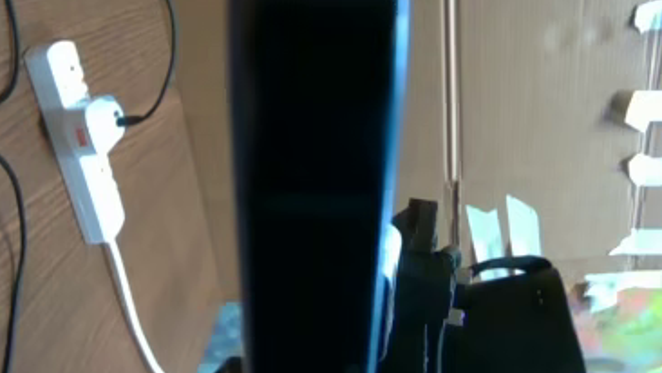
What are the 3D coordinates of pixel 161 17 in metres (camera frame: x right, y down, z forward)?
(-0.259, -0.258, 0.895)

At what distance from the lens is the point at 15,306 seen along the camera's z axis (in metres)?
0.481

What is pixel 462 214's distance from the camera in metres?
1.028

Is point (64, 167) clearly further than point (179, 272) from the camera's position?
No

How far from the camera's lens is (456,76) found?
934 mm

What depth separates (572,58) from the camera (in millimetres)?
919

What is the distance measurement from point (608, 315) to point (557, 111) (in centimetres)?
42.9

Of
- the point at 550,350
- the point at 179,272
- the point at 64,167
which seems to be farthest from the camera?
the point at 179,272

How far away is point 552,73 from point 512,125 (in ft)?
0.327

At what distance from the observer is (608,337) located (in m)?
1.134

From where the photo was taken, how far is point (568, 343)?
0.821 feet

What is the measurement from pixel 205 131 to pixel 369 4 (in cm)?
97.5

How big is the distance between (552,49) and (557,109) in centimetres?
9.7

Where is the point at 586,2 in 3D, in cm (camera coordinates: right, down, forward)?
(38.0, -27.2, 88.5)

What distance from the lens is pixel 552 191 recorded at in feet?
3.310

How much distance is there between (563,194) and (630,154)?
0.400 feet

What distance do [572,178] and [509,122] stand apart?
0.503ft

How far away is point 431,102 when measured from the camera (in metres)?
0.950

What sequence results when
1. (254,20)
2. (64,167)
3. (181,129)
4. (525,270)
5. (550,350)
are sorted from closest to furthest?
(254,20) < (550,350) < (525,270) < (64,167) < (181,129)

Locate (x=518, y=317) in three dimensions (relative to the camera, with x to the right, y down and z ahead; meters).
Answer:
(0.082, 0.057, 0.258)

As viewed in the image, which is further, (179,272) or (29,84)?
(179,272)

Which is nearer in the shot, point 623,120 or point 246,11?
point 246,11

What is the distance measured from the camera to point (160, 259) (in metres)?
0.805
